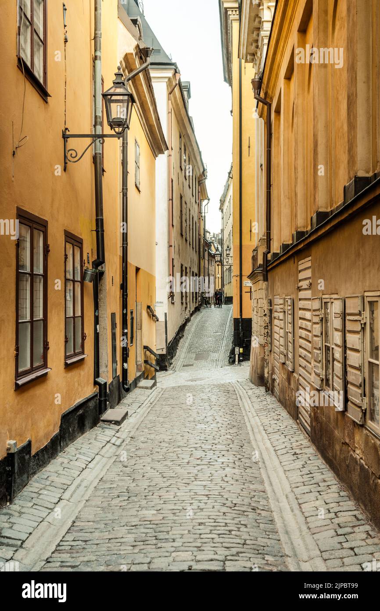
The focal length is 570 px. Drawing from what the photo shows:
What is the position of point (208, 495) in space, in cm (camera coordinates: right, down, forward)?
(20, 207, 626)

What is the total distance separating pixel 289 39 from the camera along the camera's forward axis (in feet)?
37.3

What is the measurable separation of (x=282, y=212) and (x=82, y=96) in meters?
5.06

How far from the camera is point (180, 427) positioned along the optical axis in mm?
10148

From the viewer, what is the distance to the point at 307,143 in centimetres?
1016

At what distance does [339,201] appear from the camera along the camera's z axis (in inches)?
287

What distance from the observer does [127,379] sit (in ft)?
42.6

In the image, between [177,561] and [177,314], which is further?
[177,314]

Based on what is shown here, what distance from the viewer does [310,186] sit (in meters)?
9.81

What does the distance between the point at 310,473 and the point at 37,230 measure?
4.43 metres

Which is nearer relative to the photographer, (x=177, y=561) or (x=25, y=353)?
(x=177, y=561)

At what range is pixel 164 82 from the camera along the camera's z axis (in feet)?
74.2

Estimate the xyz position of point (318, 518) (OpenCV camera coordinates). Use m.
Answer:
(1.24, 2.06, 5.54)

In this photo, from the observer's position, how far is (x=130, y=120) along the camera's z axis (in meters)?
13.1

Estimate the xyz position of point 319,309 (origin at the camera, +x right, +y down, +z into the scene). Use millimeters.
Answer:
(1736, 56, 7688)

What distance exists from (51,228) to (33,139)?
120cm

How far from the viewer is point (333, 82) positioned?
769cm

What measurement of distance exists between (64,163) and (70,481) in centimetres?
432

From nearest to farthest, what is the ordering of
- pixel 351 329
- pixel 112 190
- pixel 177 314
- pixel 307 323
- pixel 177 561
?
pixel 177 561, pixel 351 329, pixel 307 323, pixel 112 190, pixel 177 314

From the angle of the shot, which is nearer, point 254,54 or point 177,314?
point 254,54

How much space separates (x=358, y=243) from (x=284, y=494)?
296cm

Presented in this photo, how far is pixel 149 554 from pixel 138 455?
3.65 m

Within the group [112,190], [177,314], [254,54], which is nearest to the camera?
[112,190]
